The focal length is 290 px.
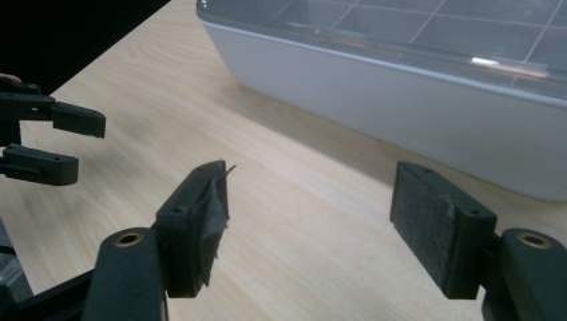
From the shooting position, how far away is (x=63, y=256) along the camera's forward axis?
257 millimetres

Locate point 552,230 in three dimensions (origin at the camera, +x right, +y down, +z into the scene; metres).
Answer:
(0.146, 0.038, 0.157)

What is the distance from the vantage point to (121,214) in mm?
264

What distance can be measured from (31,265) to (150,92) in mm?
214

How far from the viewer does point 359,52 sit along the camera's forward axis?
0.16 metres

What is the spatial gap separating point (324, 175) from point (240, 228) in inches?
2.93

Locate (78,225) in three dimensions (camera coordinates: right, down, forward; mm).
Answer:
(-193, 62, 273)

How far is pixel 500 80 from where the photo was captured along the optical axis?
128 mm

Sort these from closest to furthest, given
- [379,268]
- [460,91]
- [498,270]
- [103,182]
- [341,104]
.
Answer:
[498,270], [460,91], [379,268], [341,104], [103,182]

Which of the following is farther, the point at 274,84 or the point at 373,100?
the point at 274,84

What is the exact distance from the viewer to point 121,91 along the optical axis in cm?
38.4

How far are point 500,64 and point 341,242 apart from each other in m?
0.13

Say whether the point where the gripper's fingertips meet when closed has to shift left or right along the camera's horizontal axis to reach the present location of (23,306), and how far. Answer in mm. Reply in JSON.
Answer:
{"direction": "left", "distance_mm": 60}

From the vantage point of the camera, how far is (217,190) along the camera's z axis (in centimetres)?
8.7

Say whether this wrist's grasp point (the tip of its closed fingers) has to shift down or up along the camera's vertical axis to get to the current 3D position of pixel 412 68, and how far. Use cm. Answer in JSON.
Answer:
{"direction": "up", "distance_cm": 5.4}

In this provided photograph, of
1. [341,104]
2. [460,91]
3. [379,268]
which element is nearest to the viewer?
[460,91]

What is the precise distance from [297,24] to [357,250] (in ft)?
0.49

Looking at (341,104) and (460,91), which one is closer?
(460,91)

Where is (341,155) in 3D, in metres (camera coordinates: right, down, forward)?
(0.045, -0.003, 0.224)

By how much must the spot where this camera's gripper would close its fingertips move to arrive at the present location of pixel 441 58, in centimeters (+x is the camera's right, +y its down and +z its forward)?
(6.6, -5.4, 2.3)

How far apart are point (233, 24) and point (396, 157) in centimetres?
15.8

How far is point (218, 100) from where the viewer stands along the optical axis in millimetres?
309

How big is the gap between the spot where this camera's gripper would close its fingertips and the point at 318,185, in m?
0.11

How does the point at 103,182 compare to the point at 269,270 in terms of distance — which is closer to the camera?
the point at 269,270

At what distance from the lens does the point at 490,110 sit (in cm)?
14.0

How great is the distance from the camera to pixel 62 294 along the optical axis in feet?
0.20

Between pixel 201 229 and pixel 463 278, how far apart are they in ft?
0.22
